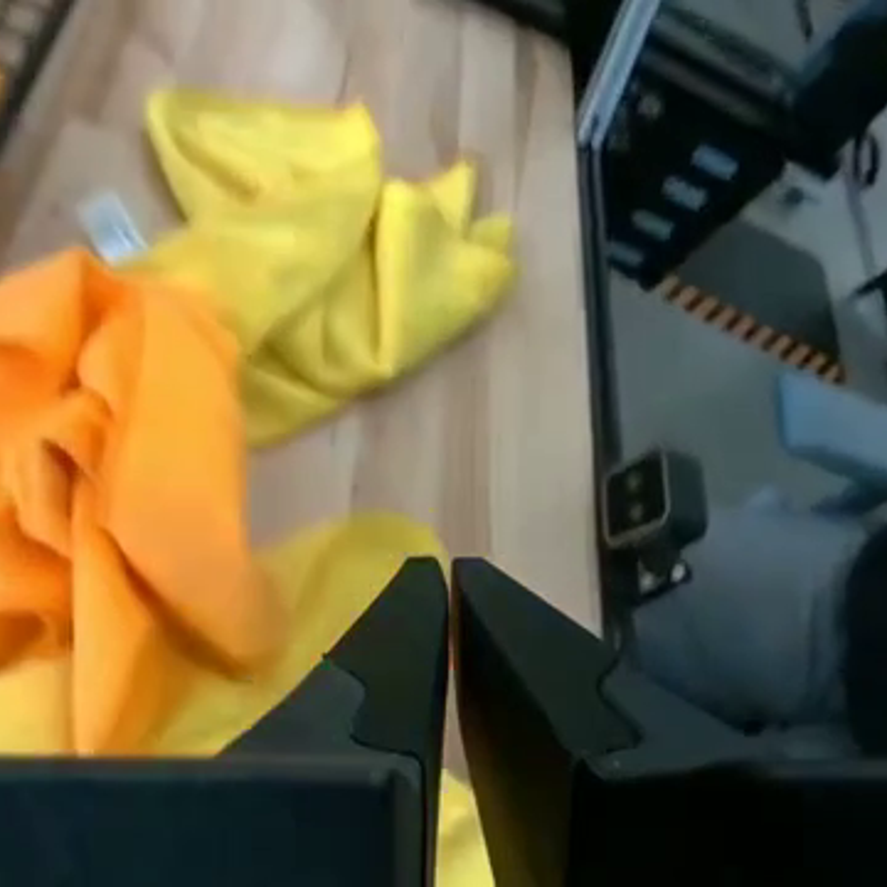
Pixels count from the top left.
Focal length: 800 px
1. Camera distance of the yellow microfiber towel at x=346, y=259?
40.2 cm.
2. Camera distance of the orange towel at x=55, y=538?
25.7 cm.
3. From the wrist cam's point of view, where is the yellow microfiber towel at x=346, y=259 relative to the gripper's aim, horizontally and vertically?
Left: 2.7 cm; up: 0.9 cm.
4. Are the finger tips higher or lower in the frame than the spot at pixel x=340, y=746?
Higher.
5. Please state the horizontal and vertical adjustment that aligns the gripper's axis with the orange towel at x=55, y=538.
Left: 11.4 cm; down: 5.9 cm.
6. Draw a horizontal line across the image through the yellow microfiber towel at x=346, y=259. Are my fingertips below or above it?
Below.
